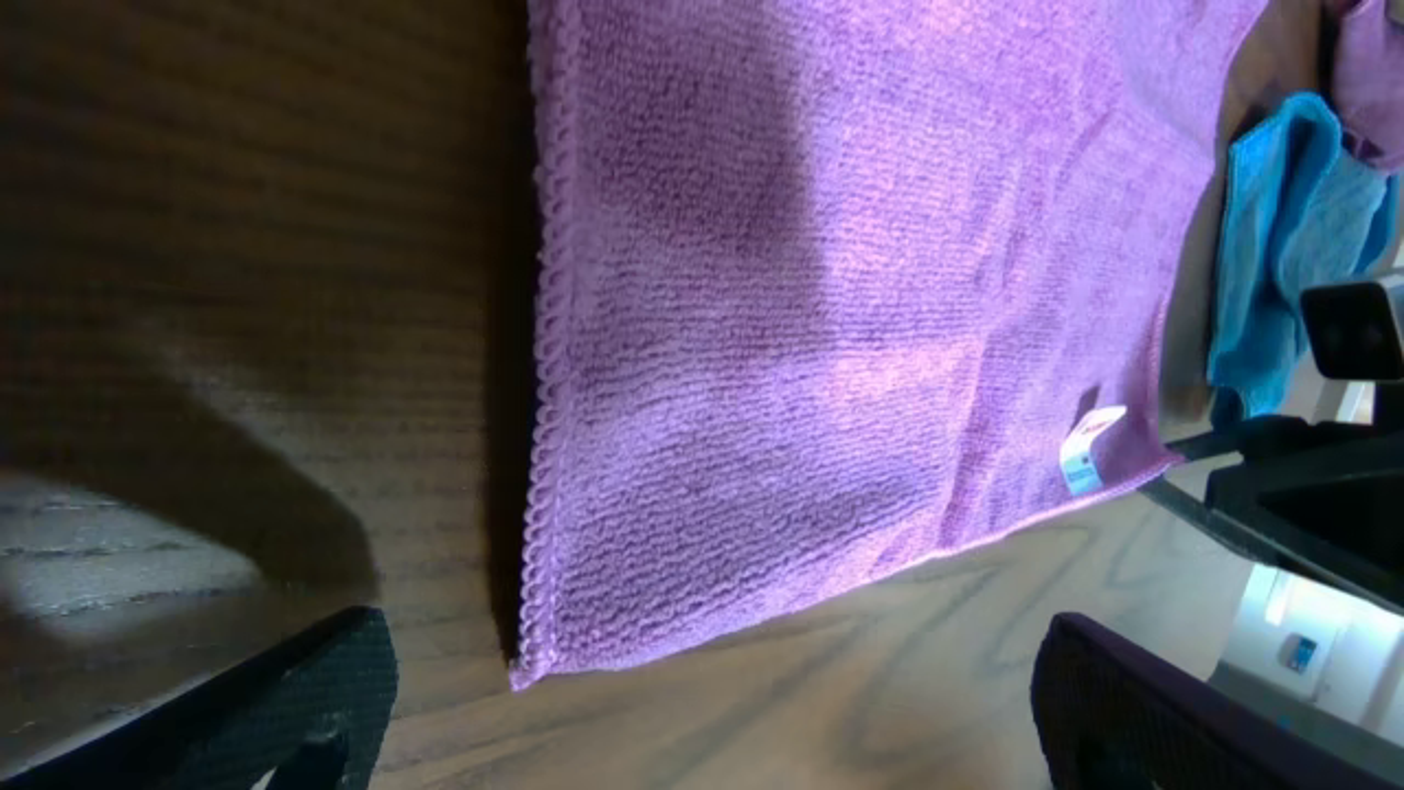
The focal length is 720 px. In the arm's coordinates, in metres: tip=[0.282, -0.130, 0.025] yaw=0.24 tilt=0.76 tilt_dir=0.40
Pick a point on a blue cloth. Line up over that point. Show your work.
Blue cloth: at (1308, 207)
Where the gripper would land: (618, 588)
Offset right in the picture: about 0.436 m
Offset up in the picture: about 0.035 m
Picture right, in the arm's axes = (cos(yaw), sin(yaw)) = (cos(0.24), sin(0.24)) = (0.971, 0.238)
Picture up, in the arm's axes = (-sin(yaw), cos(yaw)) = (-0.238, 0.971)
Move = offset right * picture right + offset up * picture up = 0.436 * (0.971, 0.238) + 0.035 * (-0.238, 0.971) = (0.415, 0.138) m
New position = tip + move = (0.282, -0.130) + (0.415, 0.138) = (0.697, 0.008) m
Length of the move = sqrt(0.415^2 + 0.138^2) = 0.437 m
Lined up before the move (within 0.02 m)? 0.437 >= 0.02, so no
